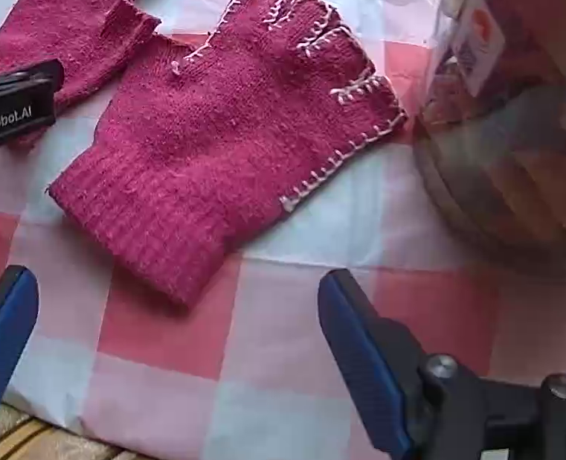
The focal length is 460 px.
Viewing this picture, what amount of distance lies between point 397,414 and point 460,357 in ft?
0.375

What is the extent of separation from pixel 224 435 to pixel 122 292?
0.249 feet

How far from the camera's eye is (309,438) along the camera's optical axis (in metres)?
0.172

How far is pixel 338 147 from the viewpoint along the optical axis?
0.194m

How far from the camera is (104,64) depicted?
20.9 centimetres

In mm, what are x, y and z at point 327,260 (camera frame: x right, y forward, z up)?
(19, 189, -13)

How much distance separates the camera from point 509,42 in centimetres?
10.0

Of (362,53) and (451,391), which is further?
(362,53)

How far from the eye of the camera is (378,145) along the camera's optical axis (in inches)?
7.85

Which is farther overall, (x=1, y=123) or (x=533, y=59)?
(x=1, y=123)

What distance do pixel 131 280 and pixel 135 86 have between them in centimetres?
9.2

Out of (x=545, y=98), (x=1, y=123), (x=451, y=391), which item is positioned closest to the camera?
(x=451, y=391)

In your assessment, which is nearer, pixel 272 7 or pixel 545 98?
pixel 545 98

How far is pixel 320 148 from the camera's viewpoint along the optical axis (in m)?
0.192

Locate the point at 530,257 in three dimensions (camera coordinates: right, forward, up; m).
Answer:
(0.101, 0.167, -0.015)

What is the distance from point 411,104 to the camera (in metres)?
0.200

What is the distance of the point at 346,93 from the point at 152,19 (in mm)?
104

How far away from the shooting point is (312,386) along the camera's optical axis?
17.7cm

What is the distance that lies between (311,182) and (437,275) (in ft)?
0.220

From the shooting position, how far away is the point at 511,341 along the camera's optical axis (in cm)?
17.7

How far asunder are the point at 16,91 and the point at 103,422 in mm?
142

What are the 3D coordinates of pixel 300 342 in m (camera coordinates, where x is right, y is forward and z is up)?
(0.008, 0.182, -0.045)

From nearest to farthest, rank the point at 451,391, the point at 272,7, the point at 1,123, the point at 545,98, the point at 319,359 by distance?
the point at 451,391, the point at 545,98, the point at 1,123, the point at 319,359, the point at 272,7
